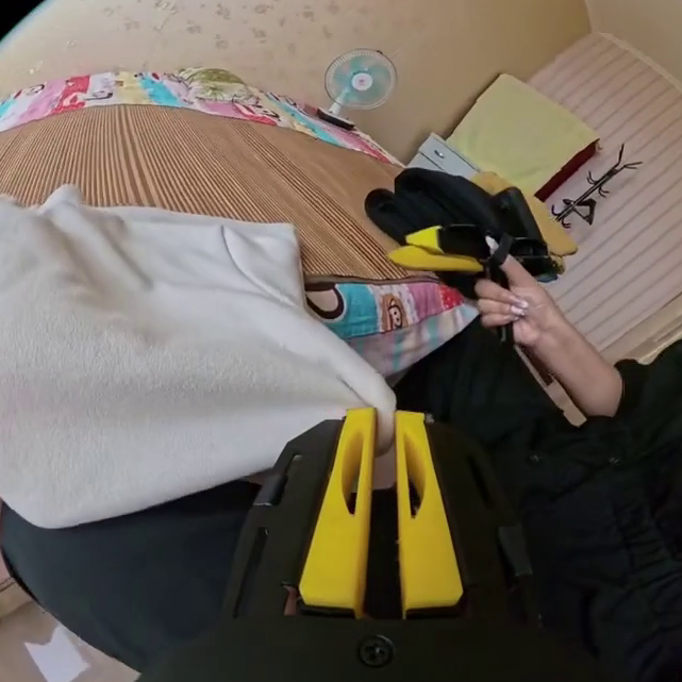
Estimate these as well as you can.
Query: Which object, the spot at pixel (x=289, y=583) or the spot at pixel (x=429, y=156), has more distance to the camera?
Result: the spot at pixel (x=429, y=156)
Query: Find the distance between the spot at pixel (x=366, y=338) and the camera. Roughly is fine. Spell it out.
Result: four hundred two millimetres
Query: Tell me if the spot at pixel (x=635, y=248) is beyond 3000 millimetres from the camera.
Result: no
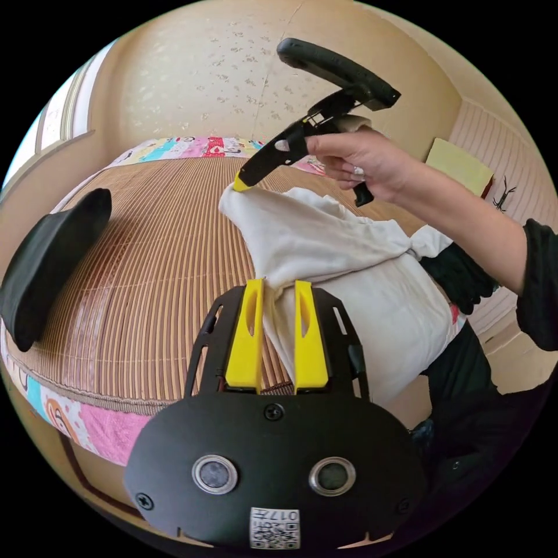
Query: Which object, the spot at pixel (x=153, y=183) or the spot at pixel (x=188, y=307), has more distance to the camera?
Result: the spot at pixel (x=153, y=183)
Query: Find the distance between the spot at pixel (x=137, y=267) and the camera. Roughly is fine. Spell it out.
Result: one hundred ninety millimetres
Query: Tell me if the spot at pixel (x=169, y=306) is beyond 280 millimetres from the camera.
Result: no
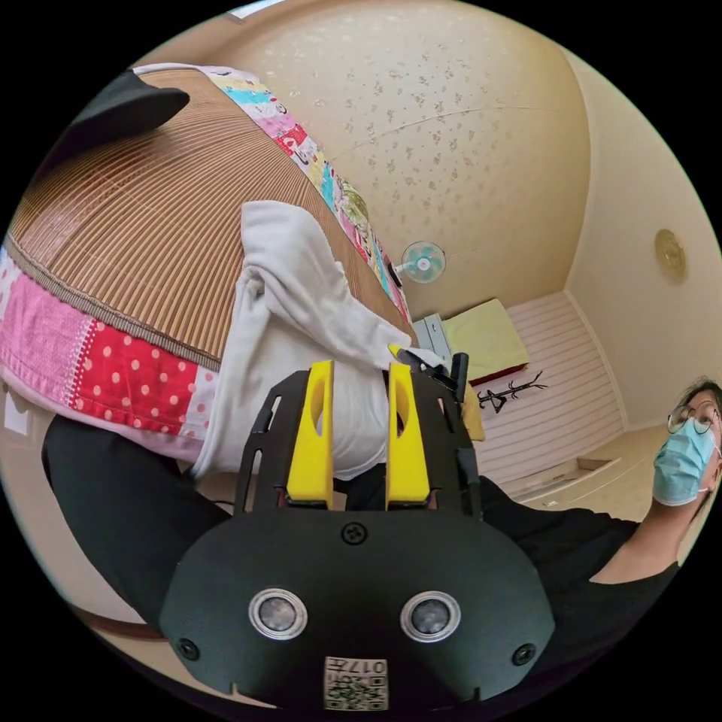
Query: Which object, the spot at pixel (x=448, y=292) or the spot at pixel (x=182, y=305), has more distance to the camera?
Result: the spot at pixel (x=448, y=292)
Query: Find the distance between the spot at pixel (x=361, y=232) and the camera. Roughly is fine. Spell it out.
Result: one thousand two hundred two millimetres
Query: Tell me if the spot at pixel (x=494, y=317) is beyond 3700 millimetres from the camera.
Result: no
